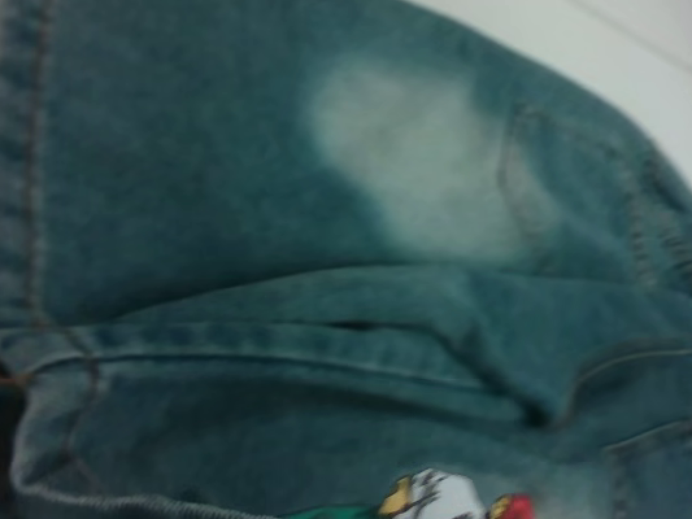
The 3D distance between the point at (361, 84) and the point at (426, 243) comes to 7.0 cm.
The point at (329, 38) sits 31.9 cm from the camera.
Comparing the point at (426, 243) with the point at (152, 248), the nearer to the camera is the point at (152, 248).
Seen from the camera, the point at (318, 60) lies at a depth of 31.1 cm.
